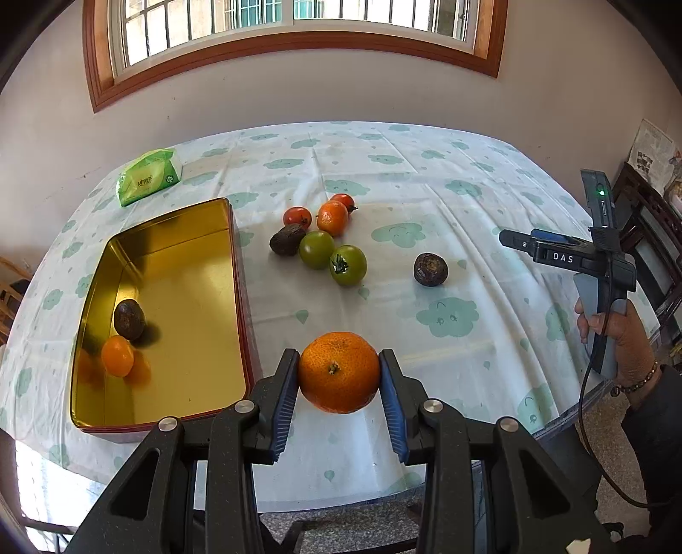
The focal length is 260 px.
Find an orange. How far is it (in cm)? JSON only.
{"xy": [339, 373], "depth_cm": 9.6}
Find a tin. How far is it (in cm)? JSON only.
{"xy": [239, 273], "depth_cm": 21.0}
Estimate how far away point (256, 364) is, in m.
0.191
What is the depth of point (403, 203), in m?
0.352
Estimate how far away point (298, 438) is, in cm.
16.9
